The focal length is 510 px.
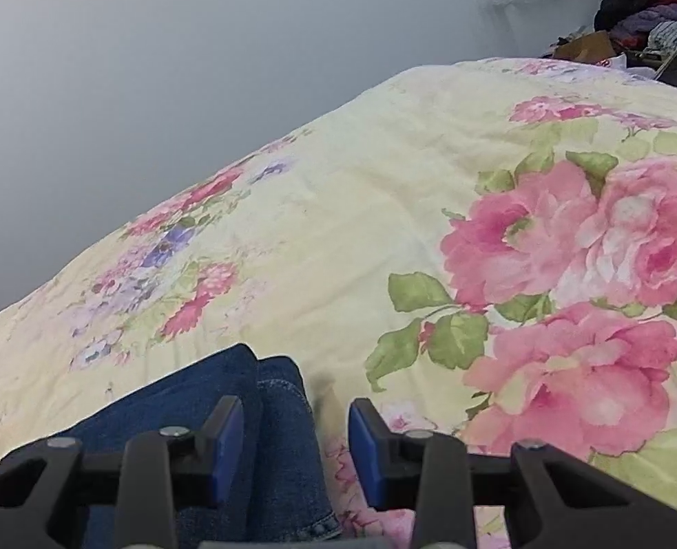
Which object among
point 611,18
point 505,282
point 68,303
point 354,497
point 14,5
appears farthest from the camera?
point 611,18

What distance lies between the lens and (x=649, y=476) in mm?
182

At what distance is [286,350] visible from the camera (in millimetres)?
372

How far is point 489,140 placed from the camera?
0.48m

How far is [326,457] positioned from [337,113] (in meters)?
0.75

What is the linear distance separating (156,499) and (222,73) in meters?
1.97

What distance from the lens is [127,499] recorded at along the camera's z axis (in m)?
0.07

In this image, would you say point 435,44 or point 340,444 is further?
point 435,44

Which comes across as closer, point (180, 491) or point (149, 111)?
point (180, 491)

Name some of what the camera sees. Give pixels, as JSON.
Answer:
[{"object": "pants", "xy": [162, 410]}]

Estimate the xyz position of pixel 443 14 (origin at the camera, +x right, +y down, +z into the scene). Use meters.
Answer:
(0.459, -1.089, 1.931)

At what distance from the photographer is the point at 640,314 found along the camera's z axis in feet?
0.83

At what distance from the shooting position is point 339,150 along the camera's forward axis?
707 millimetres

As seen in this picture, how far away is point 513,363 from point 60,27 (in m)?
2.02

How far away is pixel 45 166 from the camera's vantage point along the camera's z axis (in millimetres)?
1766

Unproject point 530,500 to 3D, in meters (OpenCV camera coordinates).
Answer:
(0.031, 0.035, 0.072)

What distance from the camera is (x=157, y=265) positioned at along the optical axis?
693 millimetres

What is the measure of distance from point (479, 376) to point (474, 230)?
145 mm
